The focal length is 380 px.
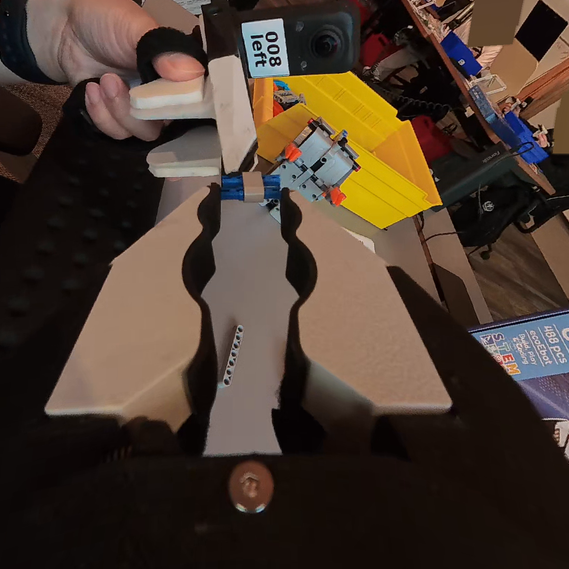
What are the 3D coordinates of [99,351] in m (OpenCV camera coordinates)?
(-0.036, 0.012, 0.074)

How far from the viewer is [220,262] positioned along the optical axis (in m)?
0.375

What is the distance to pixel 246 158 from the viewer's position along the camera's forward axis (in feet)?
0.501

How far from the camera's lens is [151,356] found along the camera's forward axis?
0.241 feet

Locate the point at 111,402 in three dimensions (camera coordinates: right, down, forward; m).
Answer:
(-0.030, 0.019, 0.067)

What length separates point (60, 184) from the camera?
26.9 cm

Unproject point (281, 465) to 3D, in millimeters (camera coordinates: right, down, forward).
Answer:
(-1, 24, 58)

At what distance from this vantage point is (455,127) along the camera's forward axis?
139.24 inches

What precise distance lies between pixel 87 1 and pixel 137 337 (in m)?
0.223

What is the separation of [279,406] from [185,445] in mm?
97

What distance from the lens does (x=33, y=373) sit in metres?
0.069

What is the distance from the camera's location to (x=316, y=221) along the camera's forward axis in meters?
0.110

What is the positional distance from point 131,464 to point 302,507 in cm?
2.4

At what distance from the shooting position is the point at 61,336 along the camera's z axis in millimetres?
76

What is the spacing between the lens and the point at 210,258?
10.6 centimetres
